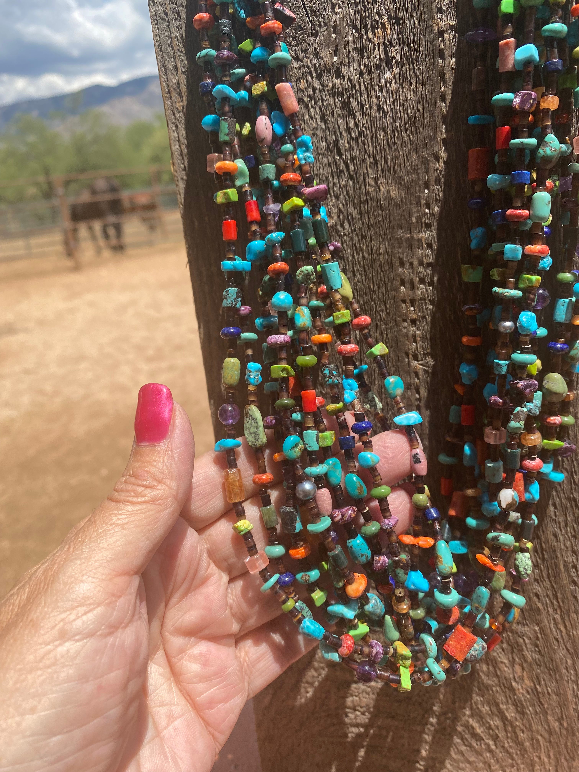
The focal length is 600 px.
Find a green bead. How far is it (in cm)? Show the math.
Position in the image: (254, 427)
Endpoints: (249, 404), (257, 448)
Size in pixels = √((257 − 249)² + (448 − 404)²) = 45 px
True size ≈ 1.2 cm
Depth = focal length × true size / size in pixels = 600 × 1.2 / 45 = 16.0 cm
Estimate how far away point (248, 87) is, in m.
0.161
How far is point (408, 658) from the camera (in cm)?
16.7
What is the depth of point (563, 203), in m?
0.159
